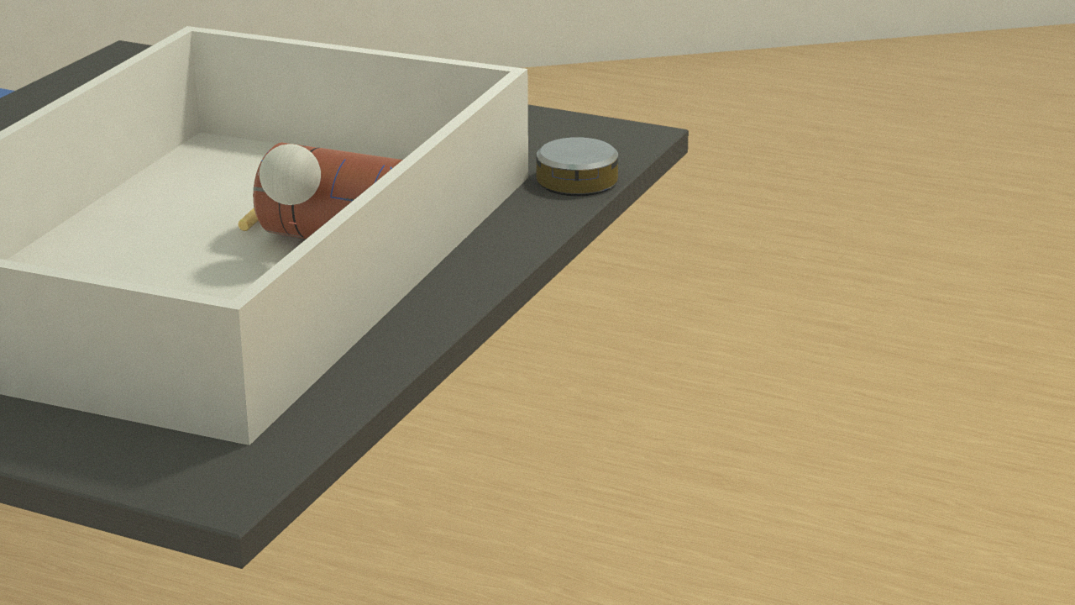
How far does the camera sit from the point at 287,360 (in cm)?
160.5

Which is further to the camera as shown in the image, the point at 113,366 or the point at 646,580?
the point at 646,580

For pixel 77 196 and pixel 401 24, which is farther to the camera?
pixel 401 24

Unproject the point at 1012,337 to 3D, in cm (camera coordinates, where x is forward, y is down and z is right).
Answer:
(359.4, 6.4, 86.8)

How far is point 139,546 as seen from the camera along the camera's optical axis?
2.978m

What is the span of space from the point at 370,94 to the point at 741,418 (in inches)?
55.59

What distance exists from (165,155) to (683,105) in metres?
2.706

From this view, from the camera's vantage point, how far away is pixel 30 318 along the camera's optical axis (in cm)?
159.5

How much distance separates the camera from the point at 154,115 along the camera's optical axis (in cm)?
208.6

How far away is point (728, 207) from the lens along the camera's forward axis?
4.139m

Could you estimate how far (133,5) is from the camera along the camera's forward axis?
15.289ft

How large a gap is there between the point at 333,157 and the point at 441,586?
1.149 metres

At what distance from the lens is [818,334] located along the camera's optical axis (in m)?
3.609

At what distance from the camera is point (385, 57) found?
205.5 centimetres

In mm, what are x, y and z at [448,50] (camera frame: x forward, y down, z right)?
(4888, -625, -220)

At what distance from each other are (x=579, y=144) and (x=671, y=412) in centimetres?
135.0

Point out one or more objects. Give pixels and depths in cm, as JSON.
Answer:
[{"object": "can", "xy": [577, 166], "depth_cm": 200.4}]

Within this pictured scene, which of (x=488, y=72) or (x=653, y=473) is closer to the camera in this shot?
(x=488, y=72)
